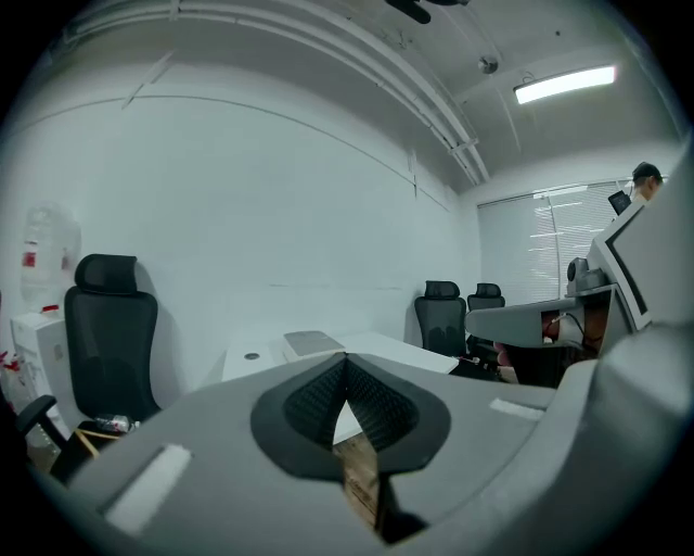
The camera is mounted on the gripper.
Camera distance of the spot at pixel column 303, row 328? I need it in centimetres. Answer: 88.1
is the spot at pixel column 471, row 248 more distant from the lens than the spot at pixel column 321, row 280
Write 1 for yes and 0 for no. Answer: 1
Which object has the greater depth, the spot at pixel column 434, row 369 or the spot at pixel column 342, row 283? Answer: spot at pixel column 342, row 283
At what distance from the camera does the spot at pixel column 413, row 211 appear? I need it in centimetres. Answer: 154.8
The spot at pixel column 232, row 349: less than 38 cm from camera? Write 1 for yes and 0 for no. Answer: 0
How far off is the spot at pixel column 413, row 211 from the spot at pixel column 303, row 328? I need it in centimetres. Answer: 149.0
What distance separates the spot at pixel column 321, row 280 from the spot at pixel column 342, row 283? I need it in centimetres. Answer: 14.6
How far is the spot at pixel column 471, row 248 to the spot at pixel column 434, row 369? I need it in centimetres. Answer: 256.0
